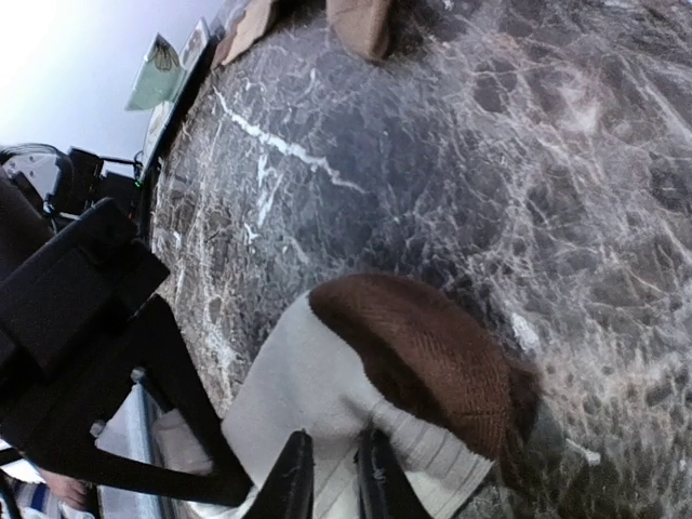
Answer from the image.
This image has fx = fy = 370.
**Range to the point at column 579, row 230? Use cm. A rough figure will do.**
7

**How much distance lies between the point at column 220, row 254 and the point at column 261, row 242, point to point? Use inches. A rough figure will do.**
2

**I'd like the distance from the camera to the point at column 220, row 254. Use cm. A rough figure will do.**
21

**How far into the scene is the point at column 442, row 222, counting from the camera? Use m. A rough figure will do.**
0.10

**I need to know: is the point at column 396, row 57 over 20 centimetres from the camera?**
No

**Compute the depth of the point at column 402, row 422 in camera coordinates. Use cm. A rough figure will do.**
9

